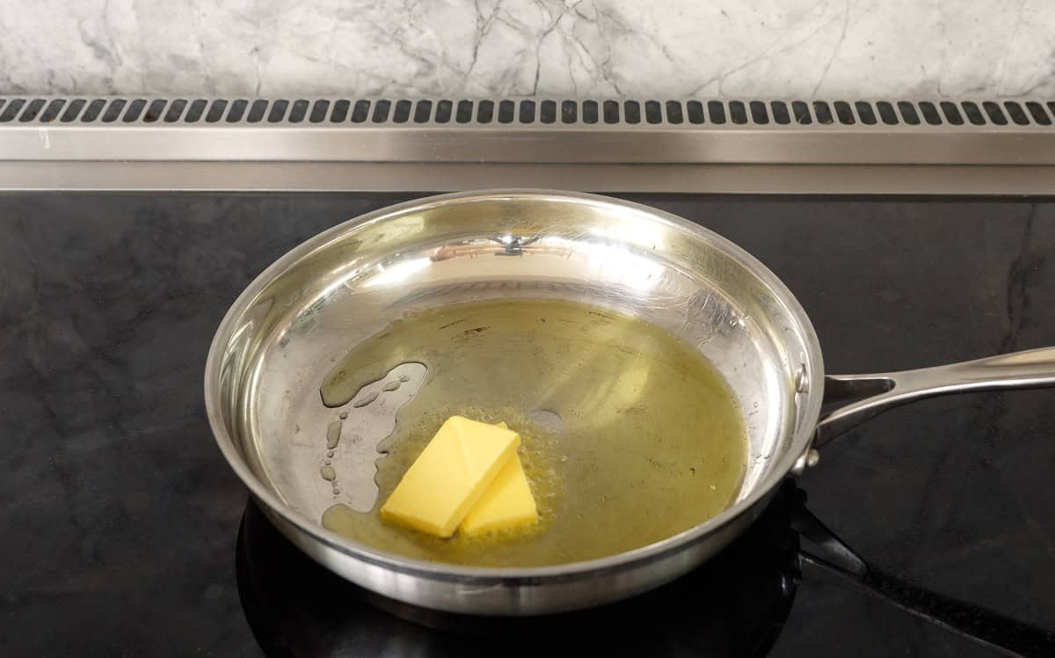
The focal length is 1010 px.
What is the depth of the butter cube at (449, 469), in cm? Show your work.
Edges: (490, 423), (411, 527)
True size: about 7.5 cm
Apparent size = sqrt((490 - 411)^2 + (527 - 423)^2) = 131 px
Depth = focal length * true size / apparent size = 1010 * 7.5 / 131 = 57.8 cm
